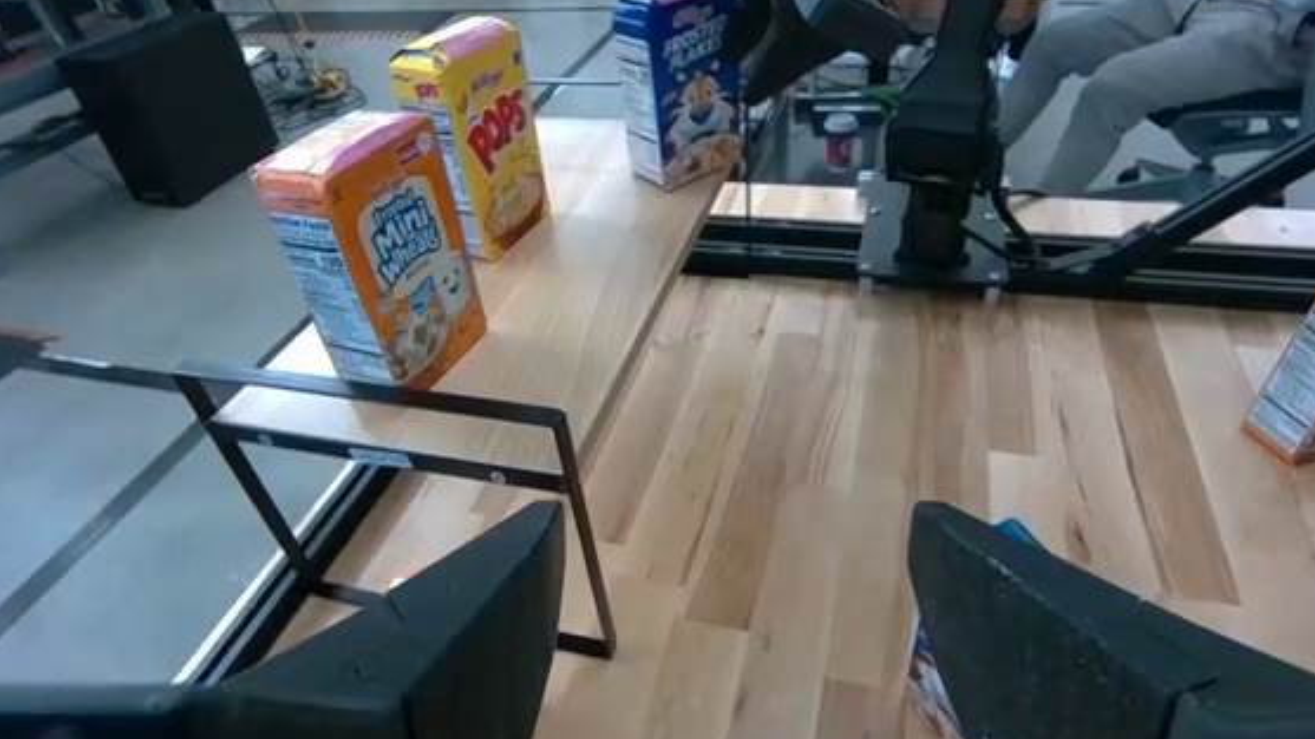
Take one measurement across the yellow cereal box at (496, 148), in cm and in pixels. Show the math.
Actual size ≈ 12.8 cm
Edges: (440, 29), (532, 223)
Apparent size = √((532 − 440)² + (223 − 29)²) = 215 px
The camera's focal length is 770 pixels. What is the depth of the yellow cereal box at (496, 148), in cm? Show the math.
Depth = focal length × actual size / apparent size = 770 × 12.8 / 215 = 45.8 cm
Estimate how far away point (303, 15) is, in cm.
444.6
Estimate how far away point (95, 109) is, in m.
2.789
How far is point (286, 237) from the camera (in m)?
0.328
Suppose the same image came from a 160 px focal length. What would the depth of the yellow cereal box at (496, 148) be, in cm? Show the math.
Depth = focal length × actual size / apparent size = 160 × 12.8 / 215 = 9.5 cm
